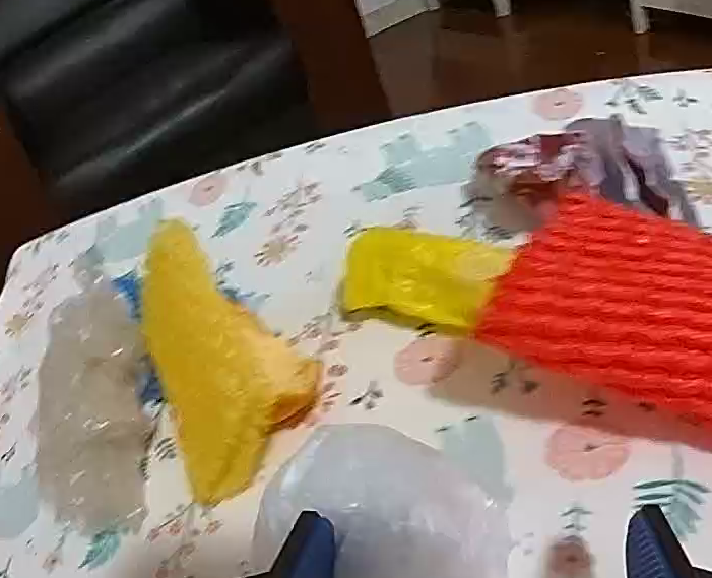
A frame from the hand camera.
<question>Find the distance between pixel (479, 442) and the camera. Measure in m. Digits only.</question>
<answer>0.170</answer>
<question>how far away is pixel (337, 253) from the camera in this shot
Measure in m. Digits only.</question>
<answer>0.262</answer>
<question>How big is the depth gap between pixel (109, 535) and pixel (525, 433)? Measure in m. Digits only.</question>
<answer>0.029</answer>
